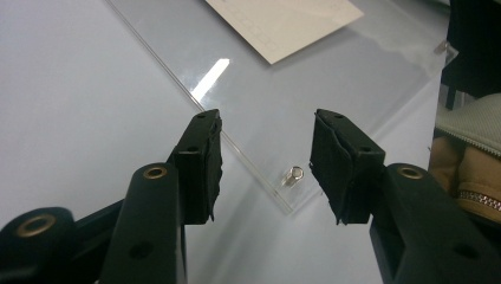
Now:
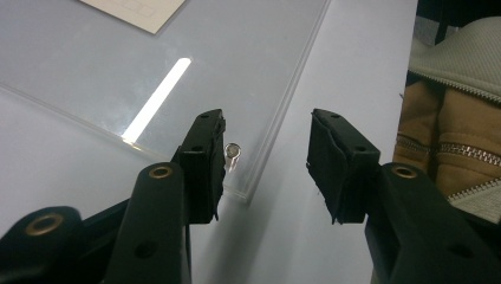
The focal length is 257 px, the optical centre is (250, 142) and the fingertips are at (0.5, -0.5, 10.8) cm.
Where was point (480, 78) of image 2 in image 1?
[497, 141]
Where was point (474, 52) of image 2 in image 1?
[492, 119]
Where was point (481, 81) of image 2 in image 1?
[498, 143]
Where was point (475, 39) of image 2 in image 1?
[493, 108]
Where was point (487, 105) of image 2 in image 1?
out of view
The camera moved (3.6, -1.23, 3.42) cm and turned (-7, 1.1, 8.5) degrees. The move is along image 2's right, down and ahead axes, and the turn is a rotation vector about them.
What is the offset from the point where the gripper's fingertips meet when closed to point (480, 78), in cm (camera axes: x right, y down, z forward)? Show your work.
Match in image 1: (497, 141)
Lens distortion: small
Corrected for the turn = (497, 141) rotated by (7, -1.1, -8.5) degrees = (487, 74)
Parallax in x = 487 - 480 = 7 px, too small to triangulate
Depth ≈ 18.7 cm
Right of the camera ≈ 16.9 cm
Down from the camera ≈ -4.7 cm
From the fingertips = (right, down, depth) - fingertips = (16.9, -4.7, 18.7) - (0.5, -0.5, 10.8) = (16.4, -4.2, 7.9) cm
Between the fingers? no
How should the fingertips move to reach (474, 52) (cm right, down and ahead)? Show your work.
Match in image 1: (492, 119)
Lens distortion: small
Corrected for the turn = (492, 119) rotated by (7, -1.1, -8.5) degrees = (481, 52)
Parallax in x = 481 - 474 = 7 px, too small to triangulate
Depth ≈ 20.2 cm
Right of the camera ≈ 17.8 cm
Down from the camera ≈ -7.1 cm
From the fingertips = (right, down, depth) - fingertips = (17.8, -7.1, 20.2) - (0.5, -0.5, 10.8) = (17.3, -6.6, 9.4) cm
Between the fingers? no
